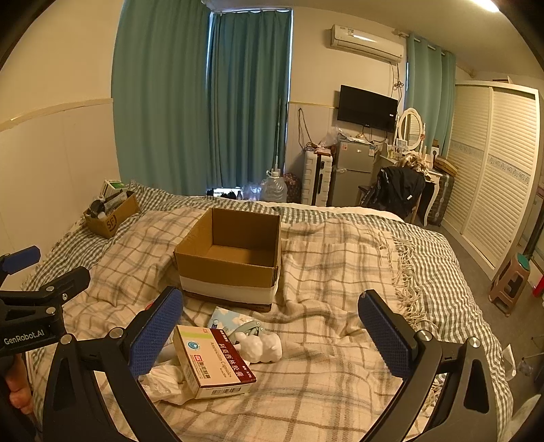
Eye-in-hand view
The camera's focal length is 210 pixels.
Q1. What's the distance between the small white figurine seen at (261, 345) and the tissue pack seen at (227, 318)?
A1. 9.0 centimeters

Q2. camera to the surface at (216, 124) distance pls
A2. 221.8 centimeters

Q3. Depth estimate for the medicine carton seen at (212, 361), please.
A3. 20.2 centimeters

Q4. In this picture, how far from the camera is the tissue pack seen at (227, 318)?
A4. 33.2 centimeters

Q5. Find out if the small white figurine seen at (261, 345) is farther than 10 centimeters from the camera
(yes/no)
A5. yes

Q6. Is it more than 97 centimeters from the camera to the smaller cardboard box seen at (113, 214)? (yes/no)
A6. no

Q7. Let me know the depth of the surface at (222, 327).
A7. 31.2 centimeters

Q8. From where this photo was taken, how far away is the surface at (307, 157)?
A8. 207.7 centimeters

